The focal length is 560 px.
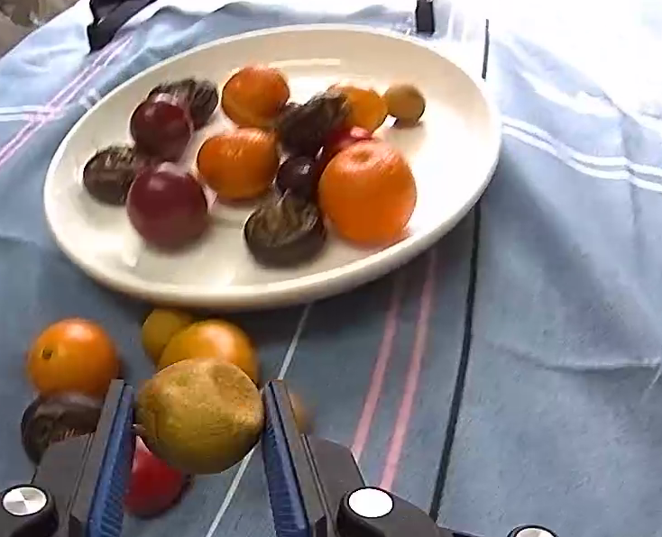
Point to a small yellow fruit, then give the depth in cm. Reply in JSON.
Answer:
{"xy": [201, 415], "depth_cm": 10.9}

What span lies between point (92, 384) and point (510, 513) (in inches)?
6.40

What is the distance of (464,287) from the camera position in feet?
0.809

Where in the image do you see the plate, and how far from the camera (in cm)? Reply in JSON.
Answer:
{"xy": [458, 159], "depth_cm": 28.2}

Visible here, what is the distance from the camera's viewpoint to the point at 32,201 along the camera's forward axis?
314 millimetres

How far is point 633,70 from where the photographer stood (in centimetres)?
37.3

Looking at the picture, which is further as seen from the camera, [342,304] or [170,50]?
[170,50]

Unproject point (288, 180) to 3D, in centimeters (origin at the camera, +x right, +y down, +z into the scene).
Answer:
(-2.0, -4.3, 27.0)

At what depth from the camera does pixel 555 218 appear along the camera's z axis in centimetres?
25.2

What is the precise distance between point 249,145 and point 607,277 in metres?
0.182

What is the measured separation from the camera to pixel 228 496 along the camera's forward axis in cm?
18.5

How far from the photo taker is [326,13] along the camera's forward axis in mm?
498

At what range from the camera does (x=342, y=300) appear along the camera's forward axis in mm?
249

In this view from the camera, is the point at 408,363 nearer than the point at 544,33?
Yes

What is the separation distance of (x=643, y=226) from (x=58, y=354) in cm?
28.5

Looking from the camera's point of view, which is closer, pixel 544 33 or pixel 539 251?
pixel 539 251

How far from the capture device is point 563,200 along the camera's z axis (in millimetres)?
265

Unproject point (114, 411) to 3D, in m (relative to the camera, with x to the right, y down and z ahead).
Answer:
(-0.042, 0.029, 0.102)

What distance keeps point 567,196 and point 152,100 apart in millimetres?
242
